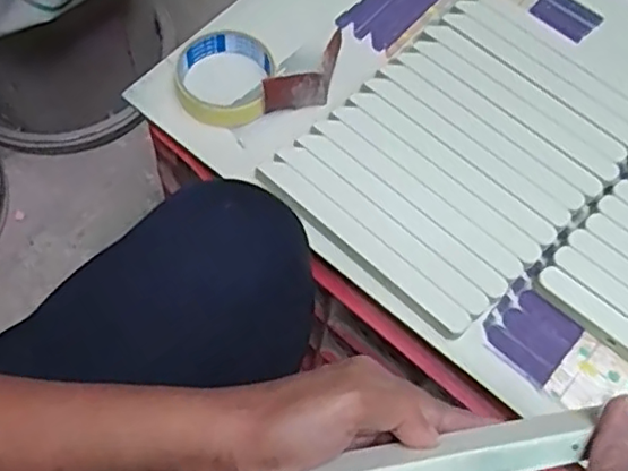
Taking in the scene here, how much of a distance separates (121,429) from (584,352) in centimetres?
34.9

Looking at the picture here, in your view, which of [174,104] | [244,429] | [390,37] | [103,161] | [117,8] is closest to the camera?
[244,429]

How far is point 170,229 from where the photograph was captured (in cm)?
42.3

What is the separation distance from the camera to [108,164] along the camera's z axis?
34.69 inches

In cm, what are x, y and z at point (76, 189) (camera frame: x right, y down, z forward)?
(-30.5, -5.9, 86.4)

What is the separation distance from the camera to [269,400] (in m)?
0.295

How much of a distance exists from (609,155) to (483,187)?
4.11 inches

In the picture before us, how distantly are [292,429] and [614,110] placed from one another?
432 millimetres

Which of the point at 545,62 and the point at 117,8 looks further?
the point at 117,8

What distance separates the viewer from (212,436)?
0.943 ft

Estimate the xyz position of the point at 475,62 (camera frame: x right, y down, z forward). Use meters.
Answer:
(0.138, -0.148, 0.592)

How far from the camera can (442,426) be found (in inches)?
12.85

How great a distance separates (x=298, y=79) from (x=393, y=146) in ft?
0.306

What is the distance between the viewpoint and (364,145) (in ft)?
1.815

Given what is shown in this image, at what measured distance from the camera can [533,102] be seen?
579mm

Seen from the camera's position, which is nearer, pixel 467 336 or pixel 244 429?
pixel 244 429

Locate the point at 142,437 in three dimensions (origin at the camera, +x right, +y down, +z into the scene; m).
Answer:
(-0.073, 0.086, 0.287)

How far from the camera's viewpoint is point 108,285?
42.2 centimetres

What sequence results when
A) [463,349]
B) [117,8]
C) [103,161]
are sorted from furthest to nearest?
[103,161]
[117,8]
[463,349]

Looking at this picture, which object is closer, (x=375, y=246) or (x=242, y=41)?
(x=375, y=246)

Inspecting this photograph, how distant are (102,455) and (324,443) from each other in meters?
0.094

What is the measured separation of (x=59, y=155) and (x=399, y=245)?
55.2 centimetres

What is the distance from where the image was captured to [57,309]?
418 mm
